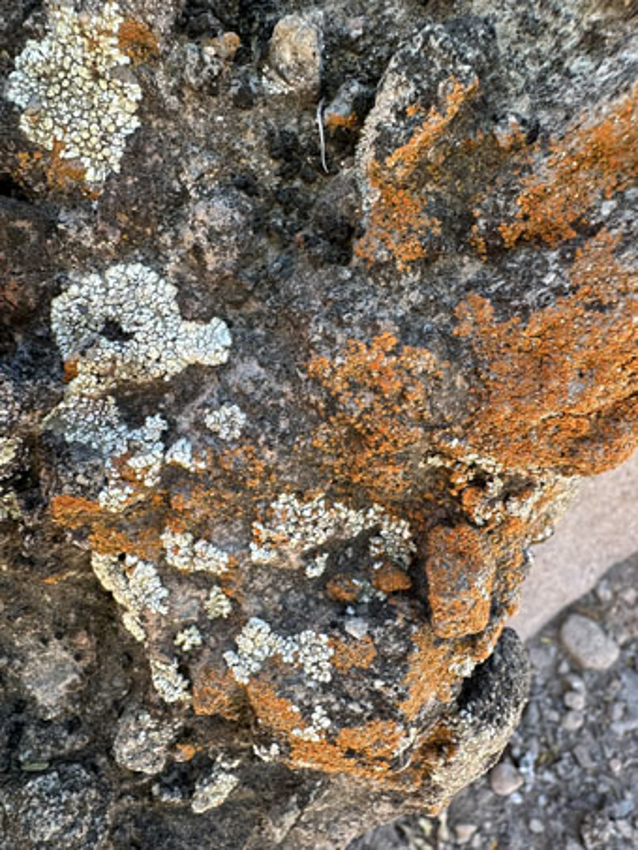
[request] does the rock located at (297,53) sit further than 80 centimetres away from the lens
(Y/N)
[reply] N
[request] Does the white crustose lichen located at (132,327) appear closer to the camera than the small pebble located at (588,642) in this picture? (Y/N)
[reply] Y
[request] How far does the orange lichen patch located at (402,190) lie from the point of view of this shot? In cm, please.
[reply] 34.7 centimetres or so.
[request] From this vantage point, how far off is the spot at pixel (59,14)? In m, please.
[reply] Estimated at 0.343 metres.
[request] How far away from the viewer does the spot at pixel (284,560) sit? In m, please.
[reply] 0.378 metres.
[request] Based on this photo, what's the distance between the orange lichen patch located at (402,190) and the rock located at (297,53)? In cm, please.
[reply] Around 5.5 centimetres, point to point.
